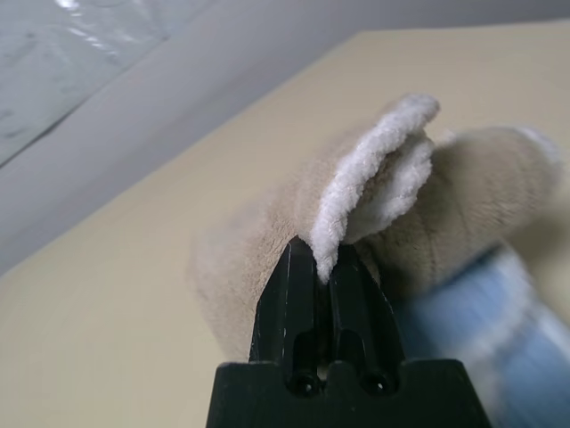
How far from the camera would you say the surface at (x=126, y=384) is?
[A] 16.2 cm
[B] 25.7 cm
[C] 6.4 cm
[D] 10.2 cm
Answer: B
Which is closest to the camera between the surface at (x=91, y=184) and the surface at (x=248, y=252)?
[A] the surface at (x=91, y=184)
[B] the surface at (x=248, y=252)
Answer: B
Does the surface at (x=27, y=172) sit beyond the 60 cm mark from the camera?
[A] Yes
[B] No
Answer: A
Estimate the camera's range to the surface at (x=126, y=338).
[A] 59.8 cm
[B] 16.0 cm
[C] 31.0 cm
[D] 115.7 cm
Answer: C
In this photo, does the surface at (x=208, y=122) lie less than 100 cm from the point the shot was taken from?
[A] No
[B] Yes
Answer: B
